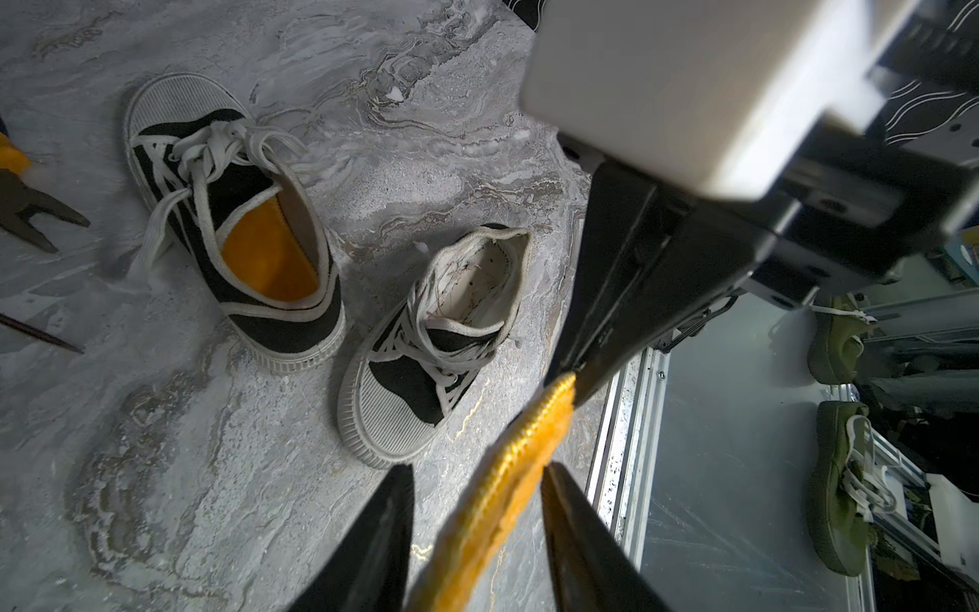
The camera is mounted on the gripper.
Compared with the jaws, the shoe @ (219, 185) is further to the left in the image.
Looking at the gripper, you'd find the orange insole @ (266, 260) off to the left in this shot.
